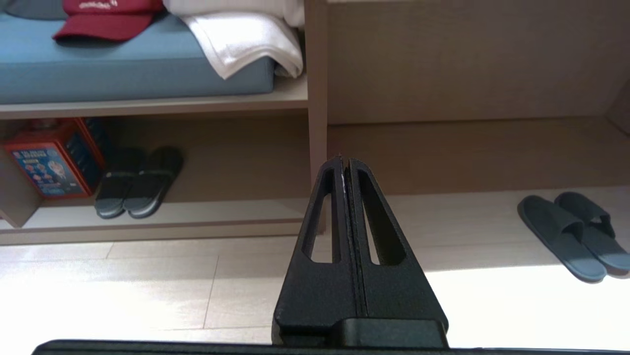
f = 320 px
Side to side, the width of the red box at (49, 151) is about 17.5cm.
